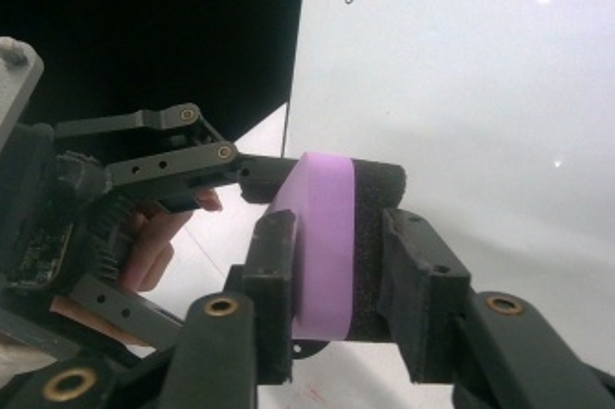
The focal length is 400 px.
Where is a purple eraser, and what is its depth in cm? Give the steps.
Location: (314, 195)
Endpoints: (311, 154), (311, 338)
Size in pixels = 338 - 154 = 184 px
Physical size: about 4.9 cm
Depth = focal length * physical size / size in pixels = 400 * 4.9 / 184 = 10.7 cm
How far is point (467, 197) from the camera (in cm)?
19.0
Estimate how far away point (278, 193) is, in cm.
15.3
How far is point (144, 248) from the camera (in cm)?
19.2
